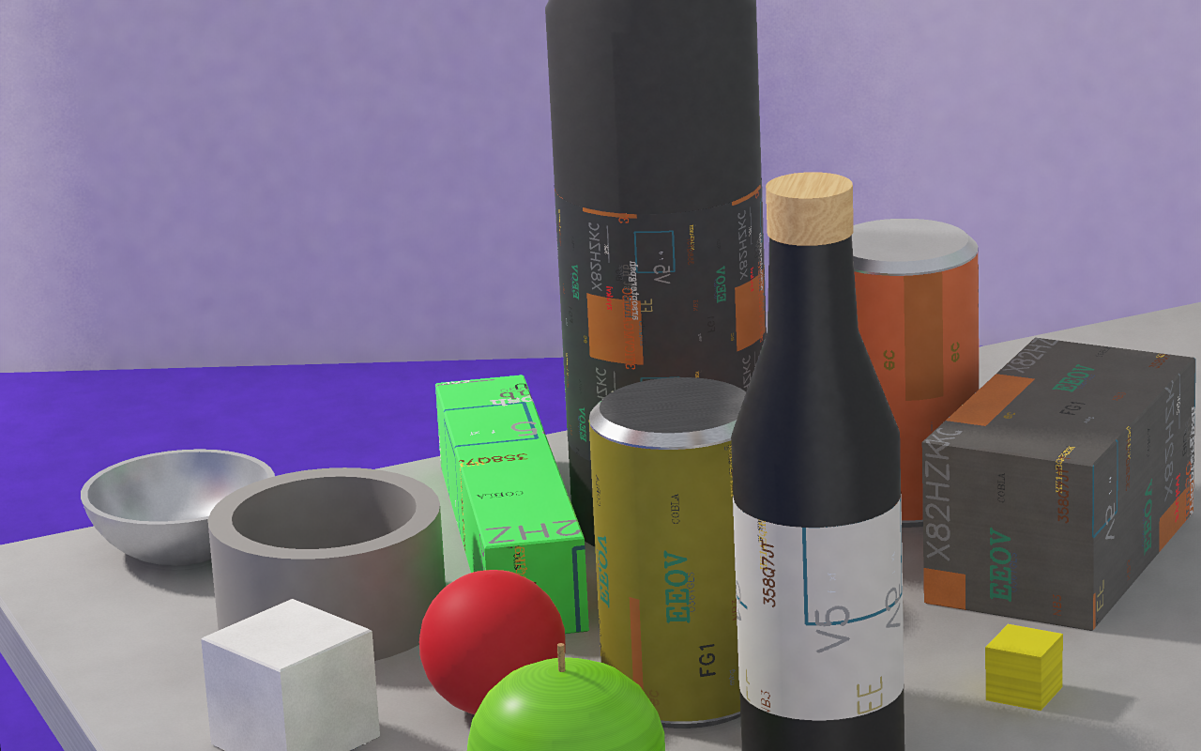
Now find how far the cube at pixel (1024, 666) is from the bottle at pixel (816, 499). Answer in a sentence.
That's roughly 0.5 ft.
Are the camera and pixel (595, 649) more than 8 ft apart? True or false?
false
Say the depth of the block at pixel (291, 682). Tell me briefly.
Somewhere near 4.1 ft.
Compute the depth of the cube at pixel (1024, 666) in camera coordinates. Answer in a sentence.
The cube at pixel (1024, 666) sits about 4.2 ft away.
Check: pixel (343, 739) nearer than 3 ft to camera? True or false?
false
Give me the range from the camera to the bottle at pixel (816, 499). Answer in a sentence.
Its depth is about 3.9 ft.
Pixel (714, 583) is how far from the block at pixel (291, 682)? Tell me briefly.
Roughly 0.5 ft.
